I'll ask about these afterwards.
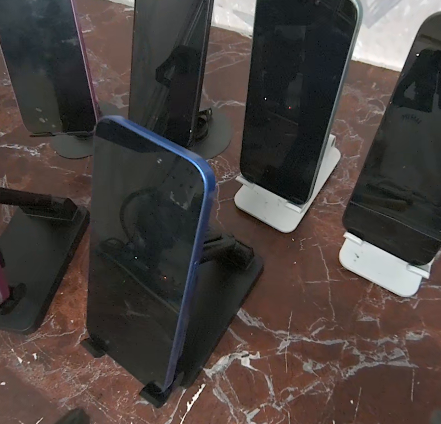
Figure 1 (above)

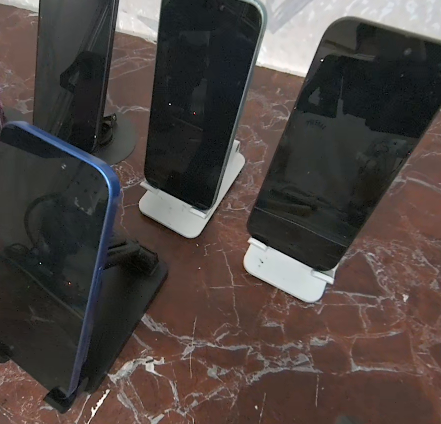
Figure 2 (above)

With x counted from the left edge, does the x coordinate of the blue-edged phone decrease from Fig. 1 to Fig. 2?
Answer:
yes
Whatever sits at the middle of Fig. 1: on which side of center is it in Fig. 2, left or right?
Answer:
left
